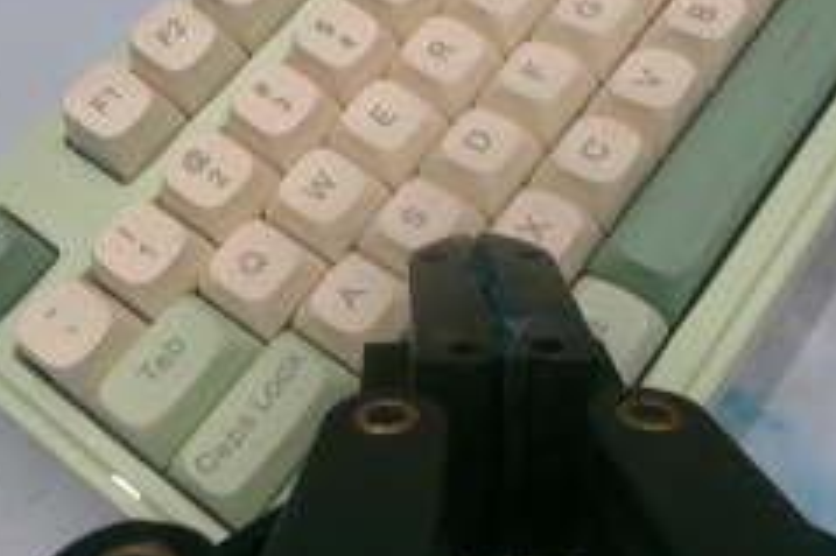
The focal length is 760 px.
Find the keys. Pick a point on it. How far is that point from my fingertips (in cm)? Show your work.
Where the fingertips would meet: pixel (468, 317), depth ~ 10.8 cm
Keys: pixel (393, 103), depth ~ 14.5 cm
Ahead = object depth - fingertip depth = 14.5 - 10.8 = 3.7 cm
Right of the fingertips ~ -1.3 cm
Down from the fingertips ~ -4.3 cm
Total distance = sqrt(ahead**2 + right**2 + down**2) = sqrt(3.7**2 + (-1.3)**2 + (-4.3)**2) = 5.8 cm
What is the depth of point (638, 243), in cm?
12.9
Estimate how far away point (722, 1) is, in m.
0.145
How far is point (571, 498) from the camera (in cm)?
8.6
